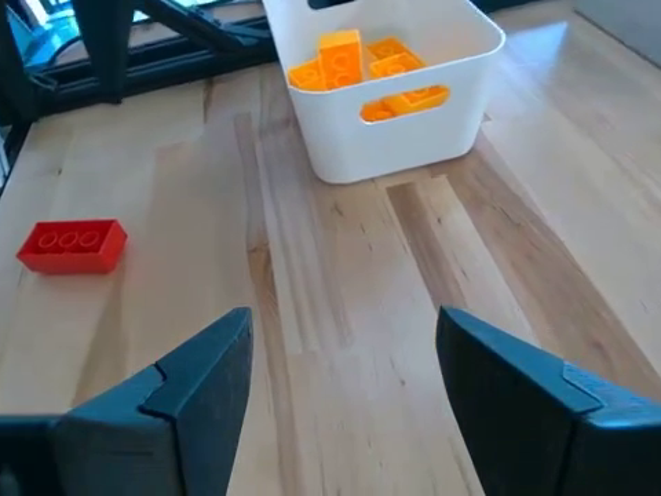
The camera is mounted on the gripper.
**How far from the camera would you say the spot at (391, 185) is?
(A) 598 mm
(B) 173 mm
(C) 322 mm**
(C) 322 mm

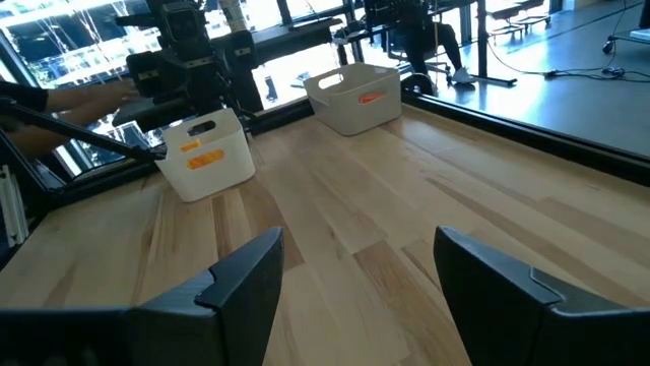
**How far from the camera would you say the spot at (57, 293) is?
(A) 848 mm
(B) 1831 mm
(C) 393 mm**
(C) 393 mm

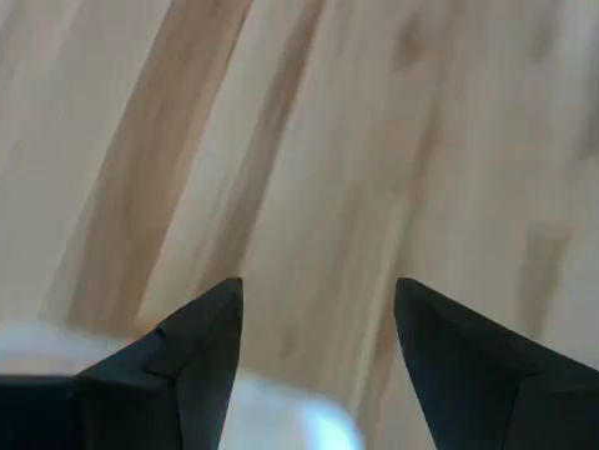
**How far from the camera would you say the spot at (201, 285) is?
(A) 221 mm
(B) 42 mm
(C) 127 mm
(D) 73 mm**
(A) 221 mm

